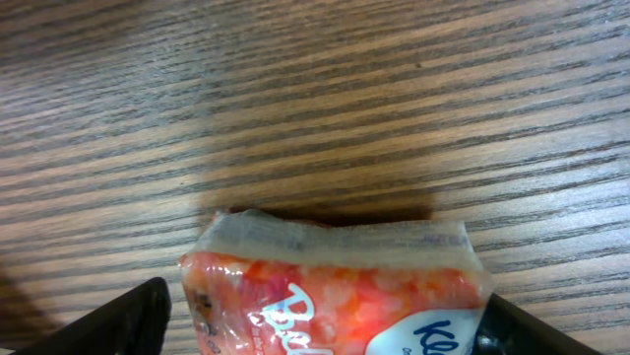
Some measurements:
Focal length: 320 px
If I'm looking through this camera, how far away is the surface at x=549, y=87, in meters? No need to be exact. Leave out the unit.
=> 0.08
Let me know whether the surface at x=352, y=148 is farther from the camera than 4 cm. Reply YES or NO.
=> YES
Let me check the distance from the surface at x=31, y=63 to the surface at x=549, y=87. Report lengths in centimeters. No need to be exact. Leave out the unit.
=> 14
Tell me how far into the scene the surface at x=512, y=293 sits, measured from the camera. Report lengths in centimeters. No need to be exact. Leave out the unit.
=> 10
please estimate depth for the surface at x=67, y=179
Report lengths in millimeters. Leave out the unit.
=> 103
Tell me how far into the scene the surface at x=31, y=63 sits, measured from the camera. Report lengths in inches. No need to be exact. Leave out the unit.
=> 3
